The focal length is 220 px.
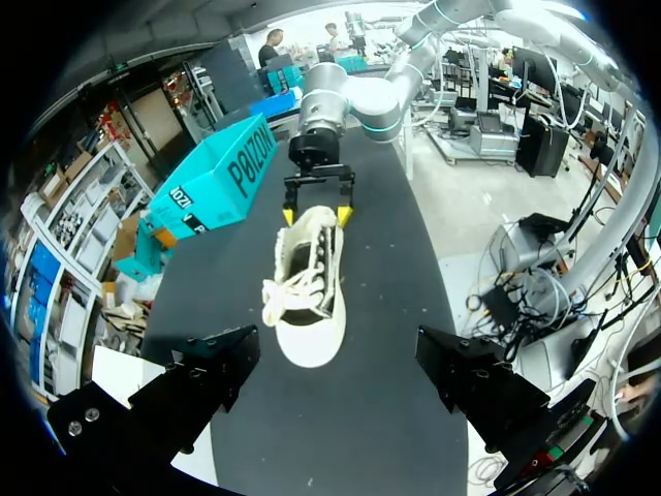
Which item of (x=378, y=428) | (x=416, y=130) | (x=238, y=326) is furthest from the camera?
(x=416, y=130)

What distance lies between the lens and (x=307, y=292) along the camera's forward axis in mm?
255

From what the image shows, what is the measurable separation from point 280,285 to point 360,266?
0.148 metres

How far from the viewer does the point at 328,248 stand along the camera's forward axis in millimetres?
294

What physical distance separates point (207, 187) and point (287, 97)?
4.057ft

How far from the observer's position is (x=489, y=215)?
118.3 centimetres

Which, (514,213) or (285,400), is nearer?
(285,400)

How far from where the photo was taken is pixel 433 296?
29.5 cm

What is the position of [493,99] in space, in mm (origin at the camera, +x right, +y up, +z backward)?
(1522, 1494, -1291)

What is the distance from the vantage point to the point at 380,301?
1.021ft

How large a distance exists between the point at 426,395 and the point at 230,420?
0.292m

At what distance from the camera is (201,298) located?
15.54 inches

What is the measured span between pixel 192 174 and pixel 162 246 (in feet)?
4.325

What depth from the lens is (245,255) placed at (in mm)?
433

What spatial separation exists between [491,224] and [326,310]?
1.358 m

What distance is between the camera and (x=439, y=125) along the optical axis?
6.247 feet

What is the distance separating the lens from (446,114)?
2176mm

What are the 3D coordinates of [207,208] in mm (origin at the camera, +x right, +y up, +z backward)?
(-318, 112, -462)

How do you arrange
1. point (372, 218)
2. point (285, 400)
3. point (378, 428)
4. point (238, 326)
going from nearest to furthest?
point (378, 428), point (285, 400), point (238, 326), point (372, 218)

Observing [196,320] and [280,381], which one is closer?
[280,381]

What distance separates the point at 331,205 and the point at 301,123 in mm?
185

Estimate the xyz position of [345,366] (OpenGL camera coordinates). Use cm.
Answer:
(1.2, -15.2, -26.7)

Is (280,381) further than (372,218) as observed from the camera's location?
No
